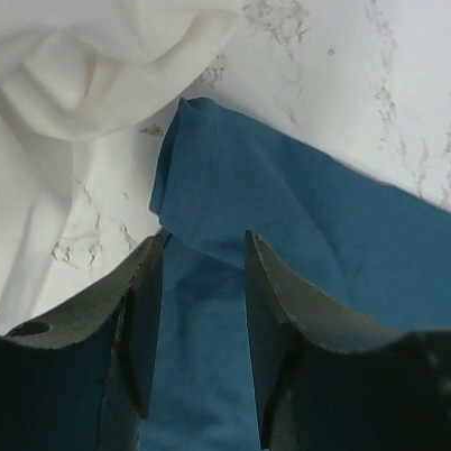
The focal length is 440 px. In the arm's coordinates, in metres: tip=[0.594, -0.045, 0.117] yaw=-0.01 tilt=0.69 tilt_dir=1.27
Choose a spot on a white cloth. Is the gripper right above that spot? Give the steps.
White cloth: pixel (5, 42)
Going straight down, the gripper lands at: (168, 193)
Offset right in the picture ≈ -0.054 m
Offset up in the picture ≈ 0.064 m
Picture right, in the arm's axes = (cos(yaw), sin(yaw)) = (cos(-0.01), sin(-0.01)) = (1.000, -0.010)
Picture up, in the arm's axes = (-sin(yaw), cos(yaw)) = (0.010, 1.000)
Move = offset right × picture right + offset up × picture up = -0.054 × (1.000, -0.010) + 0.064 × (0.010, 1.000) = (-0.053, 0.065) m
Goal = tip + move = (0.594, -0.045) + (-0.053, 0.065) = (0.541, 0.020) m
Distance to move = √((-0.053)² + 0.065²) = 0.084 m
Lined up (within 0.02 m)? 0.084 ≥ 0.02, so no
